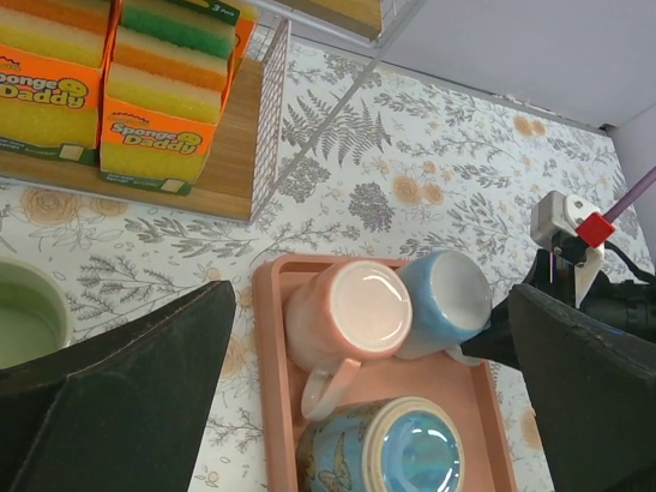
Query: If the arm reached for the image centre instead of the pale green mug at (36, 316), which way would it need to shift to reach the pale green mug at (36, 316), right or left?
Result: left
Query: If this image were projected onto a see-through screen, is the pale green mug at (36, 316) on the right or left for viewers behind the screen?
Result: right
Query: Stitching this image onto the right end of a panorama, would the pink tray at (462, 389) sit nearer the stitch line than the far edge?
Result: no
